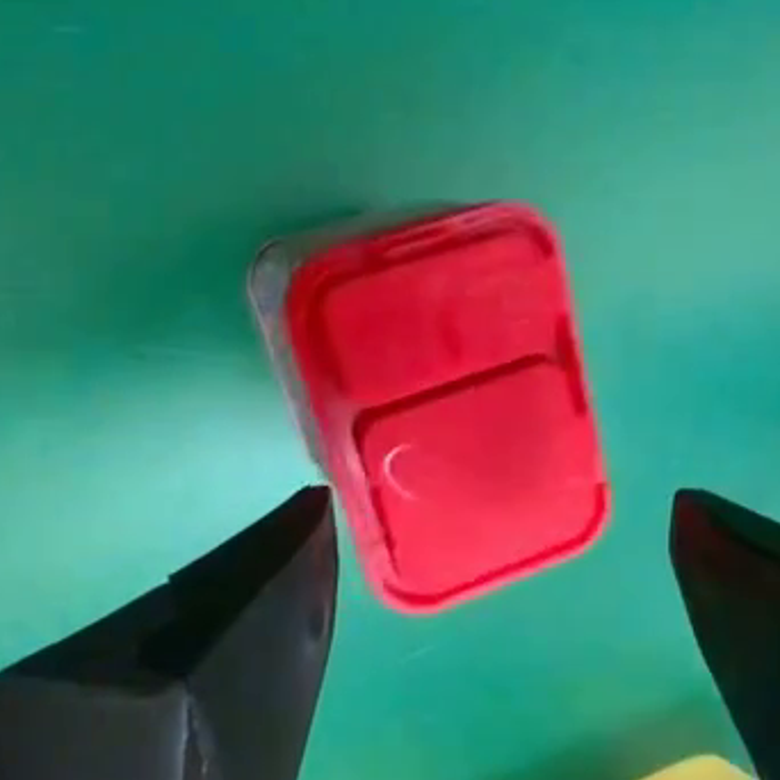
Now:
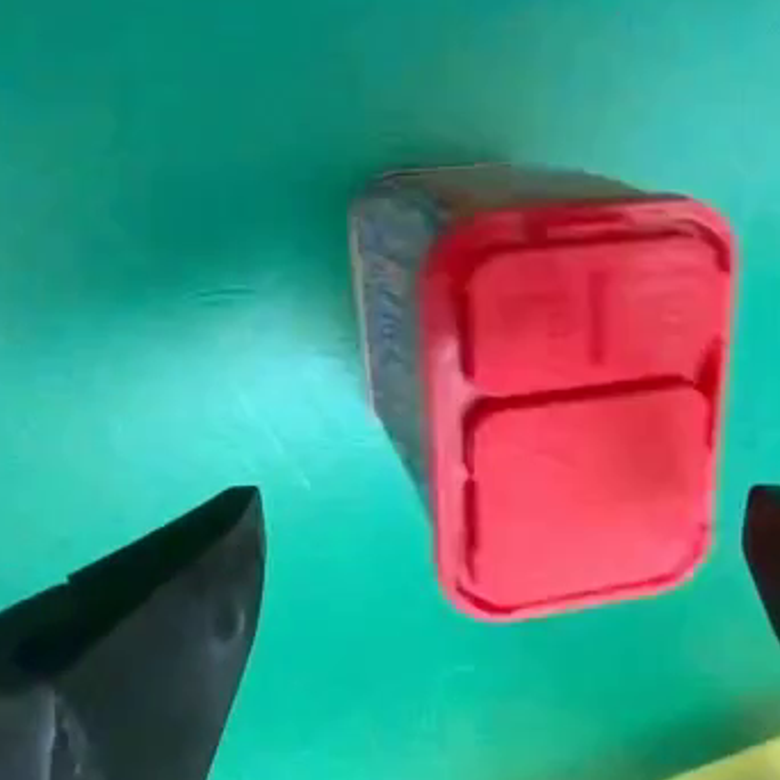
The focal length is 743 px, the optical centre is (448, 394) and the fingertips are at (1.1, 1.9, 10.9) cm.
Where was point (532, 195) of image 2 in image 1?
[367, 228]
